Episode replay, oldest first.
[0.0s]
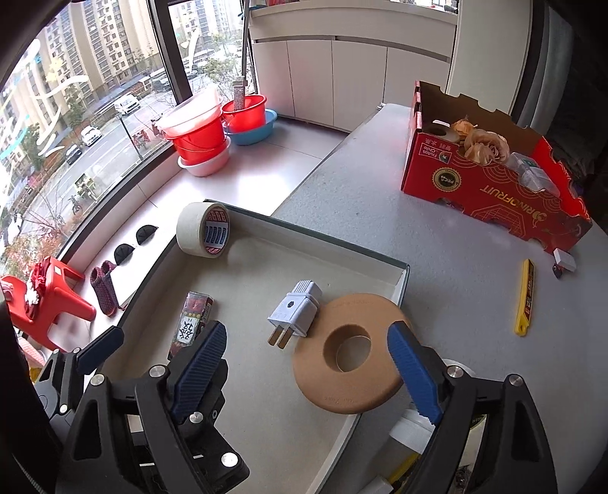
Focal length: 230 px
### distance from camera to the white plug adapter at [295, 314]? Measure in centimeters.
It's 16 centimeters away.

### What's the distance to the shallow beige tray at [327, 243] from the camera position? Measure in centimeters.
The shallow beige tray at [327, 243] sits about 19 centimeters away.

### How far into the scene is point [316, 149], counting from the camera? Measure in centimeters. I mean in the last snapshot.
It's roughly 120 centimeters from the lens.

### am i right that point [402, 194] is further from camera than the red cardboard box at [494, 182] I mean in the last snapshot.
yes

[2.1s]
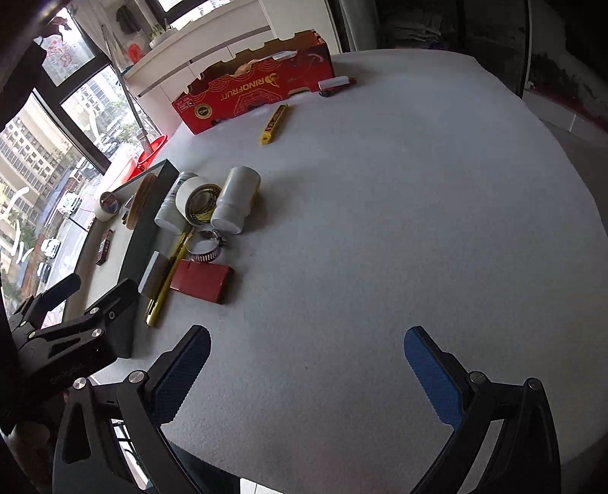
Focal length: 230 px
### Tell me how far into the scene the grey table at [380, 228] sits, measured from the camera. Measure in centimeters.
Maybe 18 centimeters.

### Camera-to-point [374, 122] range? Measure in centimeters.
Depth: 25 centimeters.

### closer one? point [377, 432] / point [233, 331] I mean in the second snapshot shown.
Point [377, 432] is closer.

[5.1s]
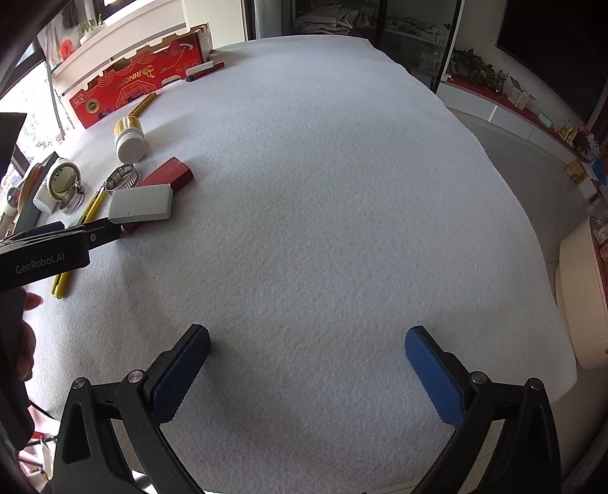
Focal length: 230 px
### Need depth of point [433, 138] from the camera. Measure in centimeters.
About 19 centimeters from the camera.

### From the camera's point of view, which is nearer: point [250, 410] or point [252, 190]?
Point [250, 410] is closest.

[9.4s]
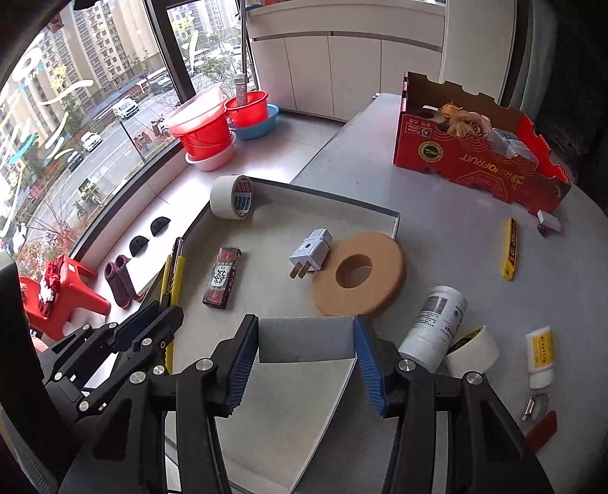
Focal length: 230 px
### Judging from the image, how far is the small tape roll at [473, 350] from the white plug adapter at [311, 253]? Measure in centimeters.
Close to 16 centimeters.

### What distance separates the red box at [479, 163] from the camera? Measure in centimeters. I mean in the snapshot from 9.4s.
Depth: 23 centimeters.

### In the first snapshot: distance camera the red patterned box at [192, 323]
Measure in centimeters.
Depth: 17 centimeters.

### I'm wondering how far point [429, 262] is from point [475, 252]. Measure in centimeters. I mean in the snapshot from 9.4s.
Somewhere around 7 centimeters.

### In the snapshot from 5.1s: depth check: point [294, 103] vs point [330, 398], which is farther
The more distant is point [294, 103].

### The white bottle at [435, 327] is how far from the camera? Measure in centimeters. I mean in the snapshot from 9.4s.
Around 16 centimeters.

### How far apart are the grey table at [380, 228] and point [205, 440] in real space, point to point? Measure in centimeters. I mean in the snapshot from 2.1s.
Roughly 23 centimeters.

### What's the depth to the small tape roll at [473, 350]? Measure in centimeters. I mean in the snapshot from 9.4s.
Somewhere near 14 centimeters.

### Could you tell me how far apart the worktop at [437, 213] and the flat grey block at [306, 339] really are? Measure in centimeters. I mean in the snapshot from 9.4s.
That's roughly 23 centimeters.

